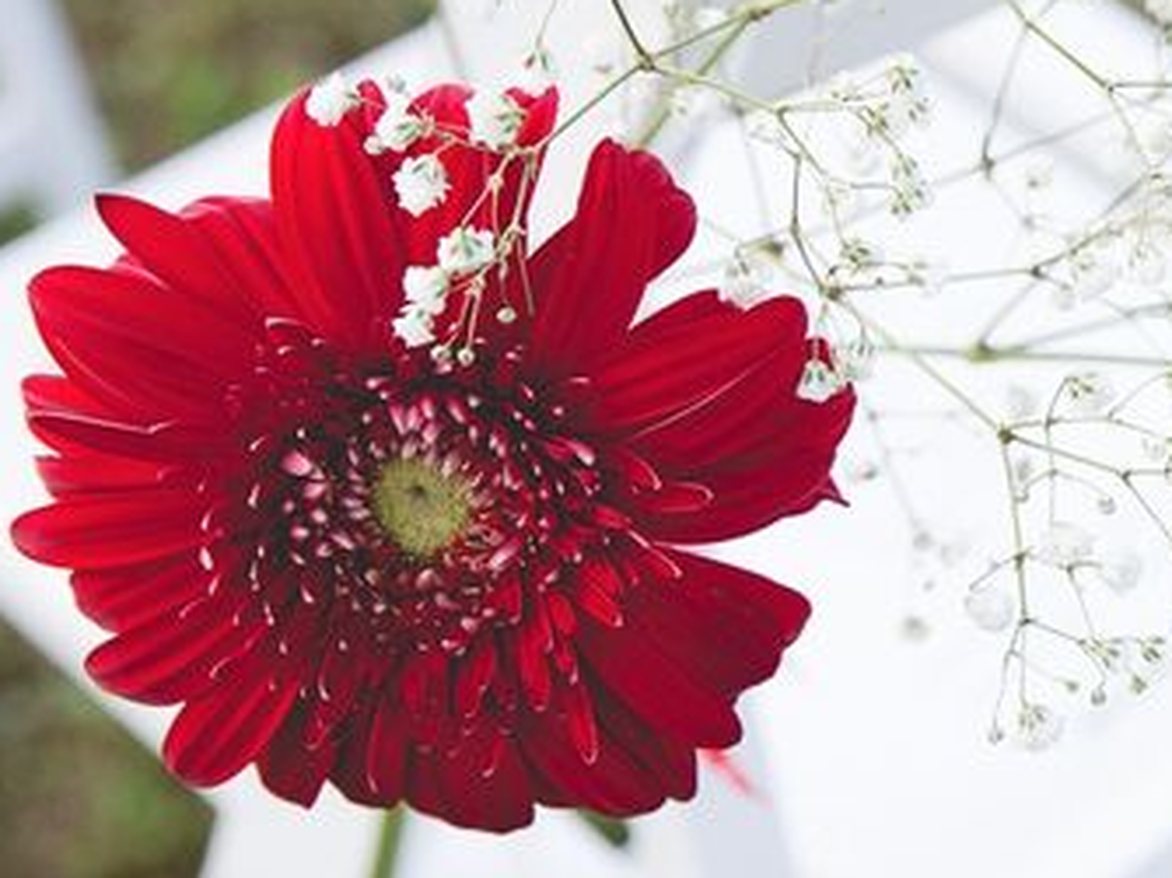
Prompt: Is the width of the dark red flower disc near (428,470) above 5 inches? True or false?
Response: False.

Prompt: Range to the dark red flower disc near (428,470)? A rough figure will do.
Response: Approx. 22 inches.

